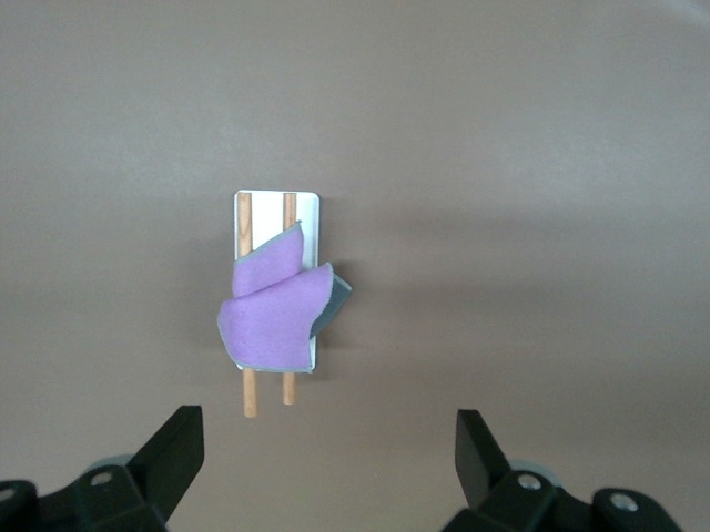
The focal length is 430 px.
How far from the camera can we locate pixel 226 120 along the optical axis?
0.527 meters

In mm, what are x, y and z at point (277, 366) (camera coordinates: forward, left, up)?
(457, 86, -102)

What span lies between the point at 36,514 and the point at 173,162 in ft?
1.642

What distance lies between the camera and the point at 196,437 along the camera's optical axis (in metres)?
0.147

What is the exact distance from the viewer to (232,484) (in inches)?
24.35

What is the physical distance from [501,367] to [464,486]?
0.492 meters

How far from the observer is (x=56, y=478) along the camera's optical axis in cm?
60.3

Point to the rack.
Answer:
(276, 205)

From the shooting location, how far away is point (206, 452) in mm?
608

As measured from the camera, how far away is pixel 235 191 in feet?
1.783

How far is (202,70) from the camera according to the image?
51.5 cm

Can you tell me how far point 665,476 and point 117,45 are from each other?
0.955 meters

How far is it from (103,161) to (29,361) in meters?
0.290

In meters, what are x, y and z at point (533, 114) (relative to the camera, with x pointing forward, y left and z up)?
(0.541, -0.221, 0.198)

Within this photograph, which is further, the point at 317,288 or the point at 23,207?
the point at 23,207

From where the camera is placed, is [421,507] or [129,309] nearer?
[129,309]

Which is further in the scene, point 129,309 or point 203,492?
point 203,492

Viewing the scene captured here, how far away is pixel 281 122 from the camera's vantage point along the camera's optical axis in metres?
0.530
